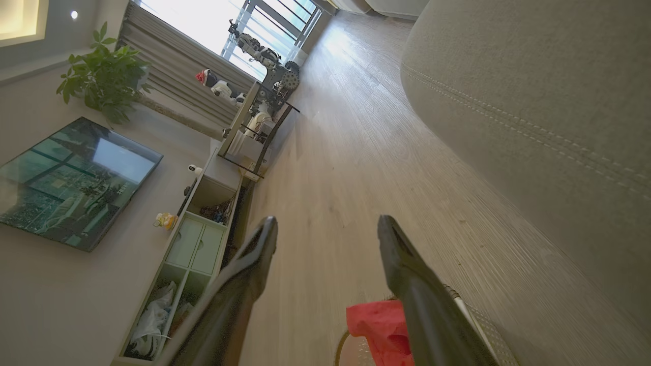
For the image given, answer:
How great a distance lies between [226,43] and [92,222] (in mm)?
2765

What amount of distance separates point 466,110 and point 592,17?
0.512 ft

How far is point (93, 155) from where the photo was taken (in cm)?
220.4

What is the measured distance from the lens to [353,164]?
43.72 inches

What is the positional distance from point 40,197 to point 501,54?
8.747 ft

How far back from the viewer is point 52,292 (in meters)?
1.364

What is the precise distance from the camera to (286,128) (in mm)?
2574

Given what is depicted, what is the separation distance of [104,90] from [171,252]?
2.498m

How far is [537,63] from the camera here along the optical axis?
20.7cm

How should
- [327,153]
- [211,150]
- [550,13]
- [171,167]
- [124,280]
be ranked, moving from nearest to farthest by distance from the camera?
[550,13]
[327,153]
[124,280]
[171,167]
[211,150]

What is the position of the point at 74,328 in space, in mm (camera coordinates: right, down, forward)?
(-1369, 800, 1320)

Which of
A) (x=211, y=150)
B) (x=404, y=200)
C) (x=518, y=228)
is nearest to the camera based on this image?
(x=518, y=228)

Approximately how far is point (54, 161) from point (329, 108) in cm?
222.7

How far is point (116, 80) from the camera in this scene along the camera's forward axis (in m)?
2.864

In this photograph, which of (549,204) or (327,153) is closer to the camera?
(549,204)

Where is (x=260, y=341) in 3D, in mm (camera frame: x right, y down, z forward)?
(-285, 718, 1128)

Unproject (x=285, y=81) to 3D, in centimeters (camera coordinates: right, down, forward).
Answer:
(-49.5, -128.8, 319.6)

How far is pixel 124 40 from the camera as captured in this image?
10.182ft

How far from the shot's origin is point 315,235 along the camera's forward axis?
1117 millimetres

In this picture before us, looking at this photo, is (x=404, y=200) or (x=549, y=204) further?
(x=404, y=200)

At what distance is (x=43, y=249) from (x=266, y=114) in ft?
7.830

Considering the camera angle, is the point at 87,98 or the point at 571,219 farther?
the point at 87,98

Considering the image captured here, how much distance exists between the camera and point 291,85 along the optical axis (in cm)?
320.7
